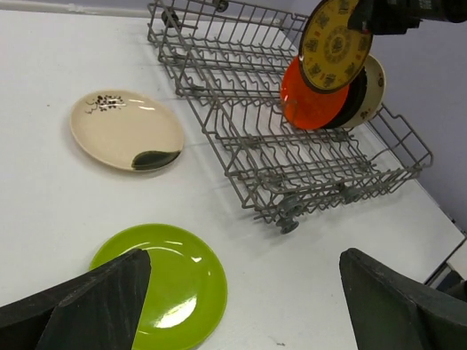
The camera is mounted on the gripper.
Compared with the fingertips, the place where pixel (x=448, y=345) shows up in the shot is lower.
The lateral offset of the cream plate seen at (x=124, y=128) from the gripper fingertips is 18.0 centimetres left.
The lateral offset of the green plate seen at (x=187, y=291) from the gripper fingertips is 7.3 centimetres left.
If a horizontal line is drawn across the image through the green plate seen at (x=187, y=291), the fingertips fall above it.
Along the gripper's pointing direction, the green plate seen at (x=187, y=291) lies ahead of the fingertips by 9.6 centimetres.
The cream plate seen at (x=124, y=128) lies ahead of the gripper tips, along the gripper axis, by 31.5 centimetres.
